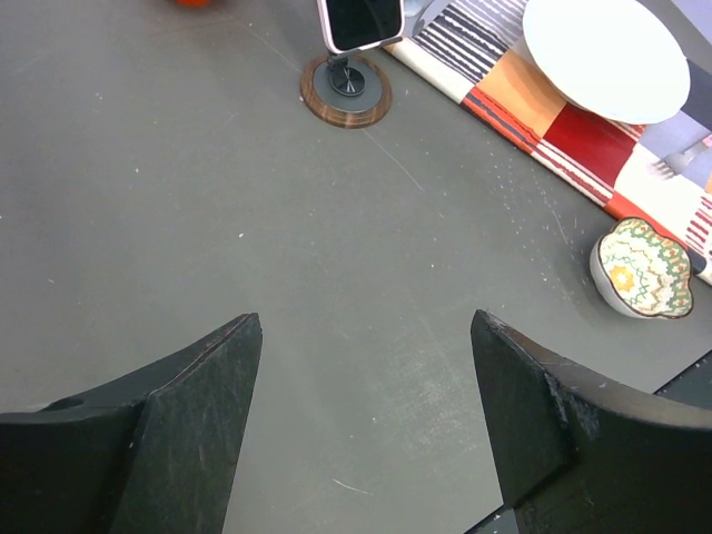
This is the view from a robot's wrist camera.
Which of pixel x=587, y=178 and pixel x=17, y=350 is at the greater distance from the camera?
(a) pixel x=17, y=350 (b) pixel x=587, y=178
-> (b) pixel x=587, y=178
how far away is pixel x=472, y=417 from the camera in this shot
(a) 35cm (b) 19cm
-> (a) 35cm
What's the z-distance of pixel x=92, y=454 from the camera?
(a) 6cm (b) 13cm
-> (a) 6cm
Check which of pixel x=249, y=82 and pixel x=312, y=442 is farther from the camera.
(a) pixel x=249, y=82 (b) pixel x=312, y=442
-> (a) pixel x=249, y=82
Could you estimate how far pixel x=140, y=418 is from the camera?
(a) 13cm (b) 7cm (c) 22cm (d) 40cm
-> (b) 7cm
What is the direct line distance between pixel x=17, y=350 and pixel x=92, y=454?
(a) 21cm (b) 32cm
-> (b) 32cm
